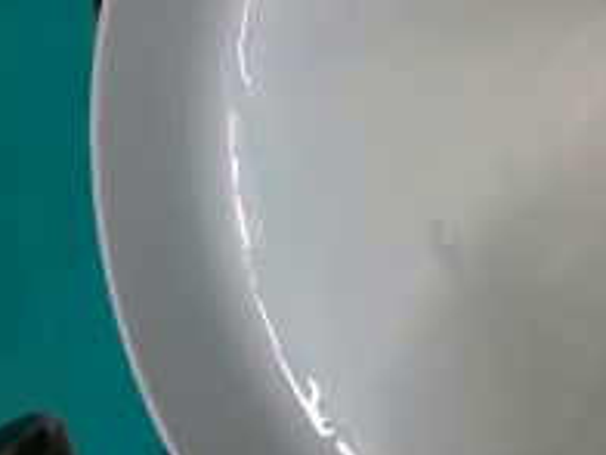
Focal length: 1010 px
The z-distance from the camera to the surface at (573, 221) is 16 centimetres.
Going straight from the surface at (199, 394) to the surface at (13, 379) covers 7 centimetres.
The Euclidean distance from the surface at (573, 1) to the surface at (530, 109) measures 2 centimetres.
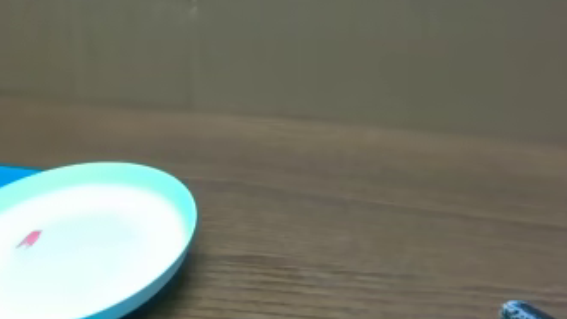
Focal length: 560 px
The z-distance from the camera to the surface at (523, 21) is 56 centimetres.
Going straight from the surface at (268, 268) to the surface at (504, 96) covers 34 centimetres.
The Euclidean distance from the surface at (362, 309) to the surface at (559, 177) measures 29 centimetres.
